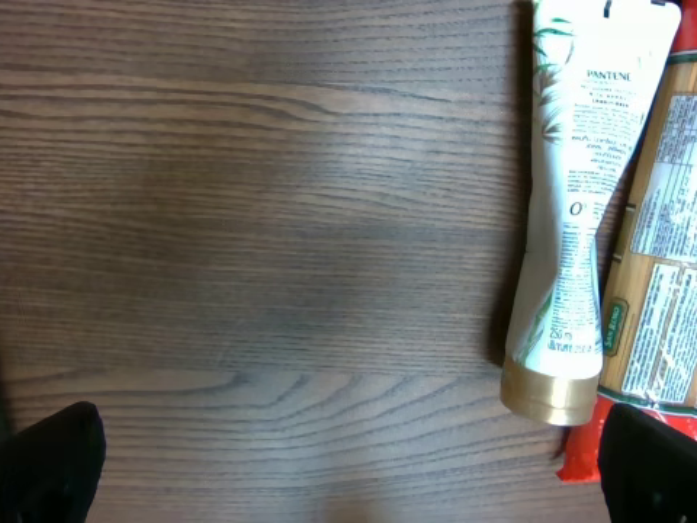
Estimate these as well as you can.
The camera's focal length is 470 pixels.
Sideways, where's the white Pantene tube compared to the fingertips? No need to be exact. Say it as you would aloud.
Right: twelve centimetres.

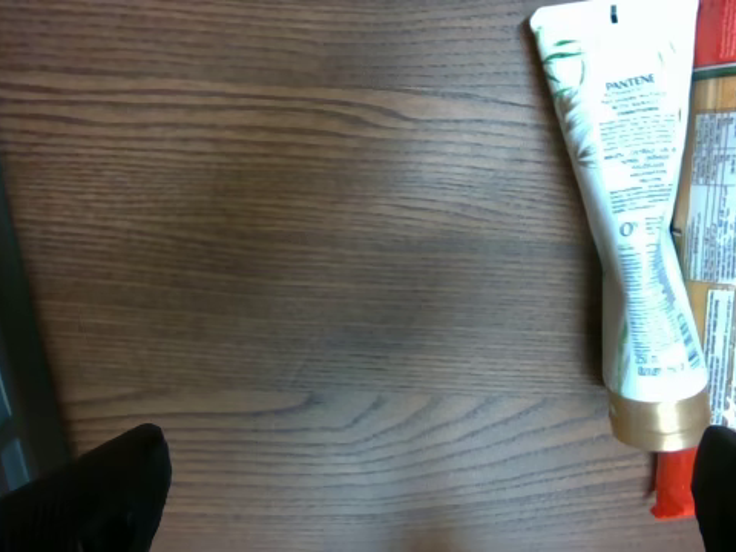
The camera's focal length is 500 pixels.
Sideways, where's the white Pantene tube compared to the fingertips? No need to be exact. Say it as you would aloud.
Right: nine centimetres.

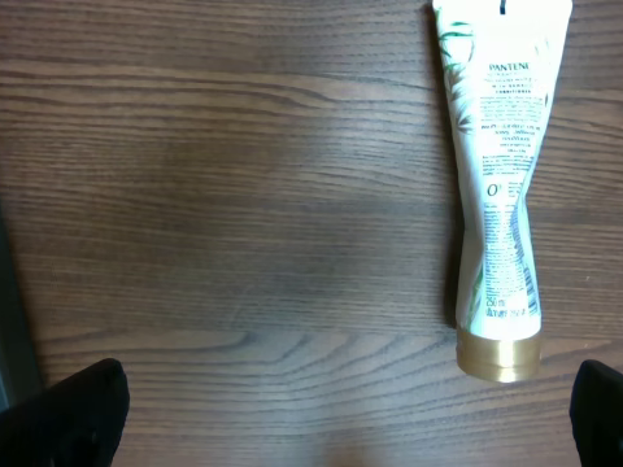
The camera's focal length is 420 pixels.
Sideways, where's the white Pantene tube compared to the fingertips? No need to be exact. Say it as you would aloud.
Right: eight centimetres.

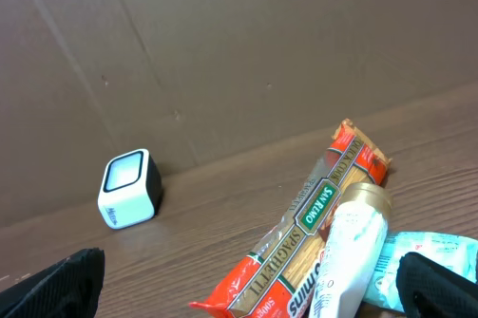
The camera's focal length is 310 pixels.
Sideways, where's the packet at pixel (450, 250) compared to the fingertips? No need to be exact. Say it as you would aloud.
Right: sixteen centimetres.

